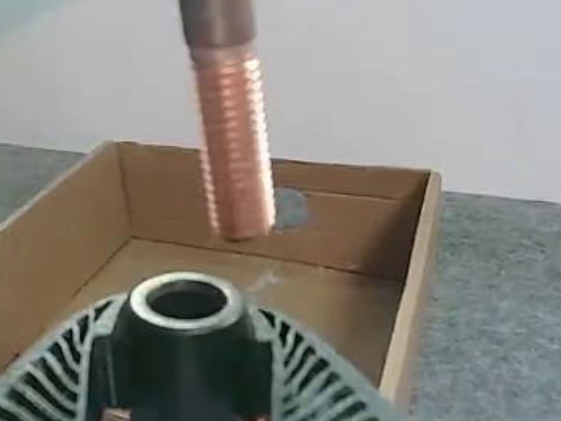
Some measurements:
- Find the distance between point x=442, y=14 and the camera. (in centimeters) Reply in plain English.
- Relative to the camera, point x=442, y=14 sits at a depth of 41.8 centimeters.
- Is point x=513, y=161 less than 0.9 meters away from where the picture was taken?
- yes
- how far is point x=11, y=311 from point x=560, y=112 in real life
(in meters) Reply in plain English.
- The distance of point x=560, y=112 from point x=11, y=311 is about 0.323 meters.
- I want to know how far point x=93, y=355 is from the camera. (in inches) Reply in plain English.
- From the lens, point x=93, y=355 is about 4.2 inches away.
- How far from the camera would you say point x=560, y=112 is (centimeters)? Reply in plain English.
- Point x=560, y=112 appears at a camera distance of 42.3 centimeters.
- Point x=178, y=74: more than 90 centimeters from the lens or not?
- no
